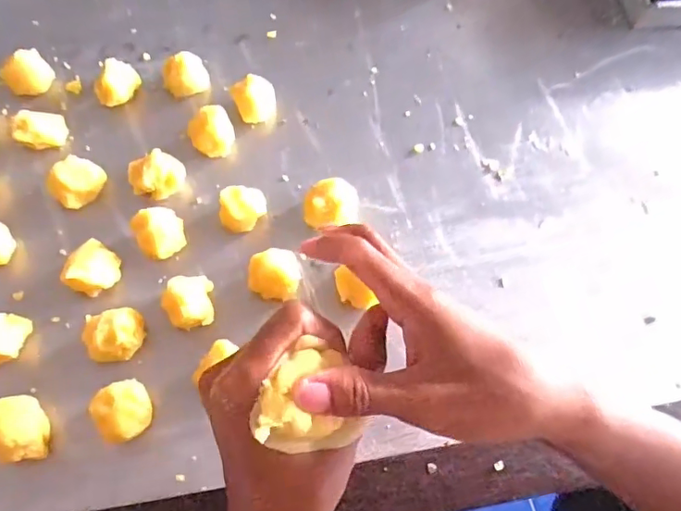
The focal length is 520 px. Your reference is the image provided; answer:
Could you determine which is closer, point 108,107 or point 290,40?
point 108,107

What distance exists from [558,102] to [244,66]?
0.851 ft

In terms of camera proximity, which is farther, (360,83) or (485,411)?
(360,83)

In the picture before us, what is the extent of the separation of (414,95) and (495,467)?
283 millimetres

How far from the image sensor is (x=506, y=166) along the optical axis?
0.40m

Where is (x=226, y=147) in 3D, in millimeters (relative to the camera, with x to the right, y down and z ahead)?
(-86, -81, 391)

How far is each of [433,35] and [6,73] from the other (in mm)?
343

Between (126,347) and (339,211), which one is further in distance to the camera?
(339,211)

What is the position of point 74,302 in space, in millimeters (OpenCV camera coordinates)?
(-172, 30, 335)

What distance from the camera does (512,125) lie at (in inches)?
16.51

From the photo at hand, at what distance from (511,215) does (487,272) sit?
5.2 cm

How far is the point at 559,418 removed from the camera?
0.21 meters

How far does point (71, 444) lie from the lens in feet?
1.00

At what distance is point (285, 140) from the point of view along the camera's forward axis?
40.6 cm

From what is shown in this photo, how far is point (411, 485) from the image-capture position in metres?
0.29

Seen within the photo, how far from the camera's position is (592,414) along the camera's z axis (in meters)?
0.21

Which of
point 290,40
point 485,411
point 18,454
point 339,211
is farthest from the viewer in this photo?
point 290,40

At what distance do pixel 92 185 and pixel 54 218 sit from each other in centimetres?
3.5

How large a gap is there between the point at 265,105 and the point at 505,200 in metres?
0.20

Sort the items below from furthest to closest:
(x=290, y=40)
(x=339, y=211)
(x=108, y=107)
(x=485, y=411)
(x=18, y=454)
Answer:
(x=290, y=40)
(x=108, y=107)
(x=339, y=211)
(x=18, y=454)
(x=485, y=411)

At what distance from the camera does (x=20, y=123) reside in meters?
0.37

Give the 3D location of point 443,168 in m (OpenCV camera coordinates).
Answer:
(0.079, -0.066, 0.400)

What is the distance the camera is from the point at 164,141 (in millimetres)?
398
